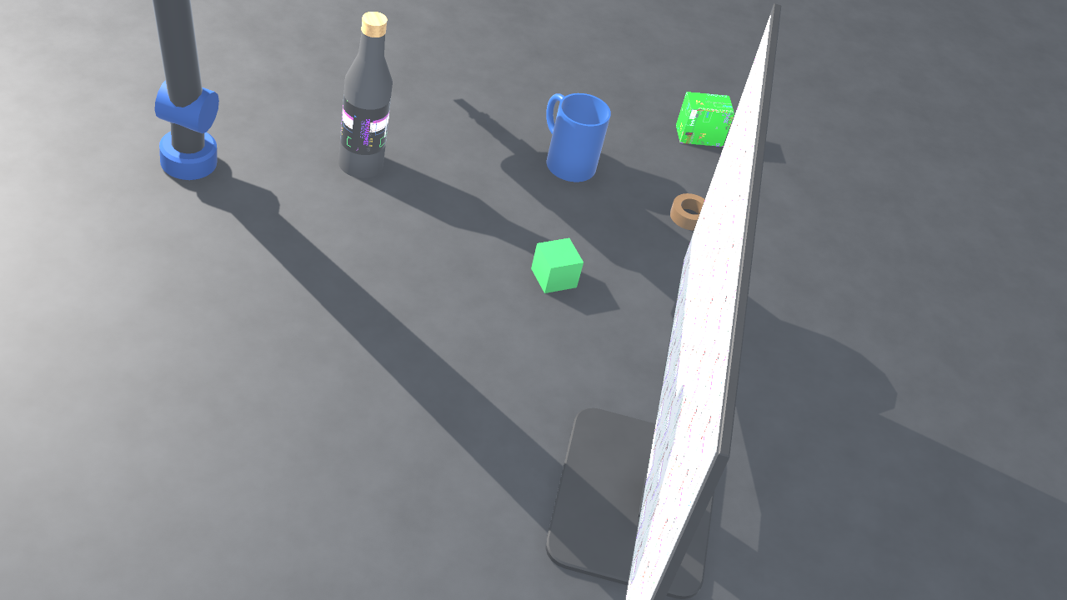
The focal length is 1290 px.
range to pixel column 638, row 482 ... 1.4 m.
farther from camera (pixel column 474, row 227 vs pixel column 684, row 430) ... Pixel column 474, row 227.
the bottle seen at column 366, row 103 range from camera ... 1.6 m.
camera-to-pixel column 904, row 321 distance ... 1.7 m.
